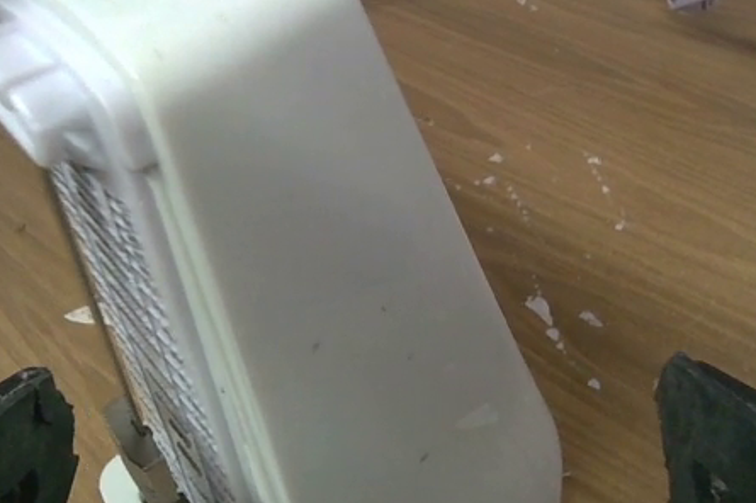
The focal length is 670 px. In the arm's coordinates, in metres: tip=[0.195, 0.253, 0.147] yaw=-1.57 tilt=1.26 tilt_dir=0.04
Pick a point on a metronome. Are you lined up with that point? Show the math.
Metronome: pixel (310, 277)
Going straight down, the gripper lands at: (366, 404)
Offset right in the image ≈ -0.003 m
Offset up in the image ≈ 0.002 m
Image right, in the arm's axes = (cos(yaw), sin(yaw)) = (cos(-1.57), sin(-1.57)) = (0.001, -1.000)
Image up, in the arm's axes = (-sin(yaw), cos(yaw)) = (1.000, 0.001)
Move = offset right × image right + offset up × image up = -0.003 × (0.001, -1.000) + 0.002 × (1.000, 0.001) = (0.002, 0.003) m
New position = tip + move = (0.195, 0.253) + (0.002, 0.003) = (0.197, 0.256) m
Length of the move = √(0.002² + 0.003²) = 0.004 m
Lined up (within 0.02 m)? 0.004 < 0.02, so yes
